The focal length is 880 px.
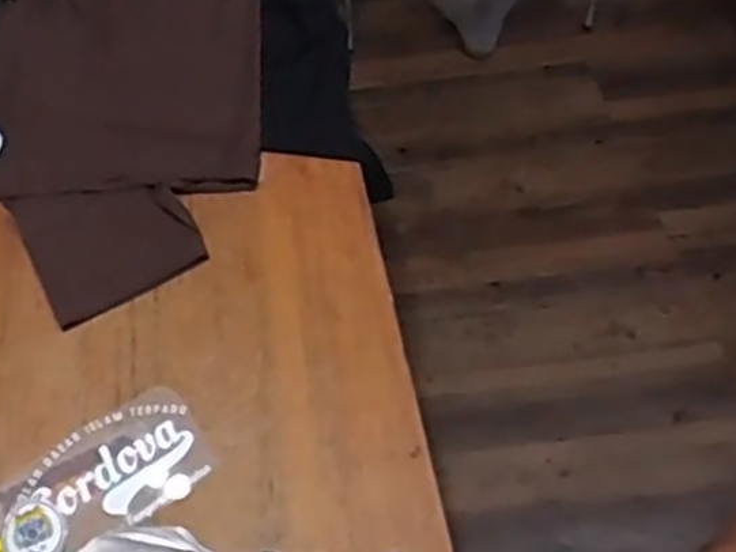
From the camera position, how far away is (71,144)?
3.283 ft

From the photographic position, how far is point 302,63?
1.048 meters

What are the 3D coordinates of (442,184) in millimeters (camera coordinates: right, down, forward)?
(161, -203, 1948)

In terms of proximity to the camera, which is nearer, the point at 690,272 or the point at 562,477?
the point at 562,477

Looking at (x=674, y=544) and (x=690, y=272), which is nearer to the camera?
(x=674, y=544)

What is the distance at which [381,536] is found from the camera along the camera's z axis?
796 millimetres

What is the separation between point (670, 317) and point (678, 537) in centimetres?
45.2

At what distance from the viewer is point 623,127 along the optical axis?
210.7cm

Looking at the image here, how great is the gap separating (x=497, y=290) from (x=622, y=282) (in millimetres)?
265

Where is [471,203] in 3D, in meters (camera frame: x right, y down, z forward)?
(0.220, -0.160, 1.934)

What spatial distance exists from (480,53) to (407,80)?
0.660ft

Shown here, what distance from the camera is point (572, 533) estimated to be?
161.1 centimetres

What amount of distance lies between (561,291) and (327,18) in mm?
951

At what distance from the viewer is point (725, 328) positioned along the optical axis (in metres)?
1.840

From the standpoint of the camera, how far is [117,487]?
2.658 feet

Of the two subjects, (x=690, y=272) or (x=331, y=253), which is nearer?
(x=331, y=253)

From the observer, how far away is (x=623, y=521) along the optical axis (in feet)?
5.328

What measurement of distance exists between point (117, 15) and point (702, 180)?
142.4 cm

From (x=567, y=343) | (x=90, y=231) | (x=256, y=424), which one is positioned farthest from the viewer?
(x=567, y=343)

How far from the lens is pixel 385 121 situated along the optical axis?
79.59 inches

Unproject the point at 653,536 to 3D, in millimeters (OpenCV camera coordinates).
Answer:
(474, 434, 1607)

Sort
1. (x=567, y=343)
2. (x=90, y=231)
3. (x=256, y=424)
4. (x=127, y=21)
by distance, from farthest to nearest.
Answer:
(x=567, y=343) → (x=127, y=21) → (x=90, y=231) → (x=256, y=424)

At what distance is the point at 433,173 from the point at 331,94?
91.4cm
